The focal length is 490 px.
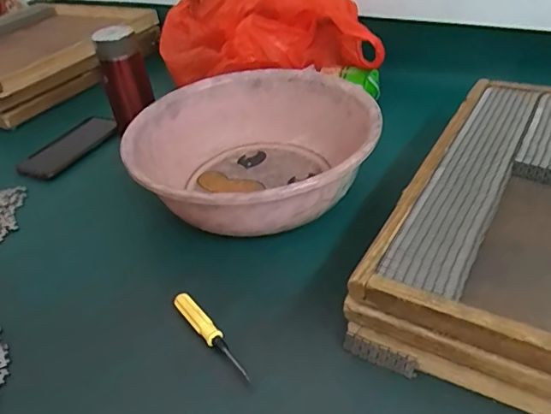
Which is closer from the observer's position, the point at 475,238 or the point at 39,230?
the point at 475,238

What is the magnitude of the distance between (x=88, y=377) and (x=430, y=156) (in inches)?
15.44

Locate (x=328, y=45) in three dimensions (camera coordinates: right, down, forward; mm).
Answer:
(86, -265, 810)

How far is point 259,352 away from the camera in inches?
17.12

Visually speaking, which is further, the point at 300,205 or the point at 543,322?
the point at 300,205

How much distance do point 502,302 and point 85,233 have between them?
480 mm

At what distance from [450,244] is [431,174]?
0.105 m

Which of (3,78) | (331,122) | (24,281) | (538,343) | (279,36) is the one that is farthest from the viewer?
(3,78)

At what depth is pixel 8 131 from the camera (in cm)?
87.1

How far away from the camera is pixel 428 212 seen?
44.4cm

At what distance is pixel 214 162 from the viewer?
0.705 metres

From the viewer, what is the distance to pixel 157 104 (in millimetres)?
658

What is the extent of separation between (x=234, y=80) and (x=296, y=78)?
8.8 cm

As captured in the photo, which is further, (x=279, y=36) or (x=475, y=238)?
(x=279, y=36)

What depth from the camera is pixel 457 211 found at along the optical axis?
0.441 metres

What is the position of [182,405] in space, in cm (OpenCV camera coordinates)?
(-7.5, 16.1, 40.1)

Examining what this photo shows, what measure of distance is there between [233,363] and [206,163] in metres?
0.343

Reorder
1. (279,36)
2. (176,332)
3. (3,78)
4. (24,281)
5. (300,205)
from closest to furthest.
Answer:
(176,332), (300,205), (24,281), (279,36), (3,78)

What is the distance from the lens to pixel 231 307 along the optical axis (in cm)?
47.7

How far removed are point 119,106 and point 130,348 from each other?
458 millimetres

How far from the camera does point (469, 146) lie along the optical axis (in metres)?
0.524

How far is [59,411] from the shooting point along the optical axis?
1.357ft

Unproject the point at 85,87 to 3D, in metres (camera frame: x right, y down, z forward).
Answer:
(-0.381, -0.239, 0.988)
